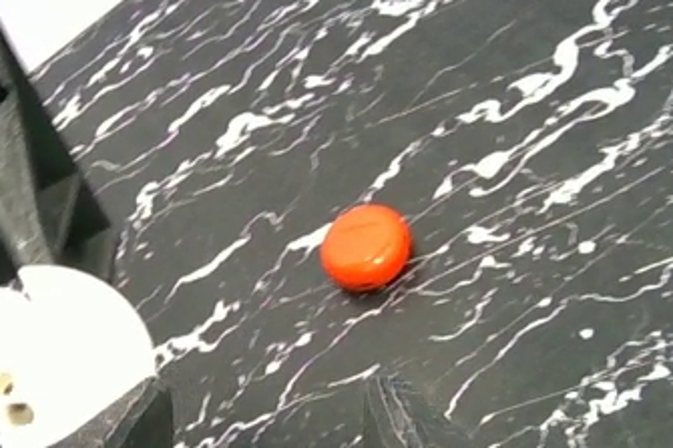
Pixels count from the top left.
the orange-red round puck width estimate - 1.9 in
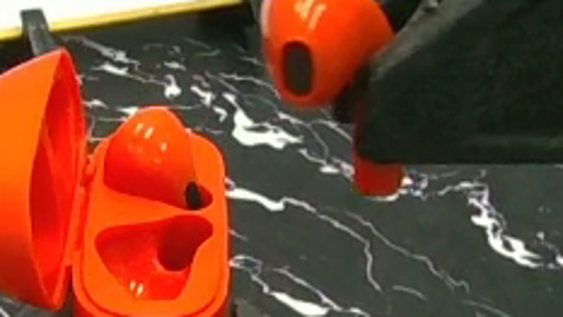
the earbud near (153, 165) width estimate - 0.5 in
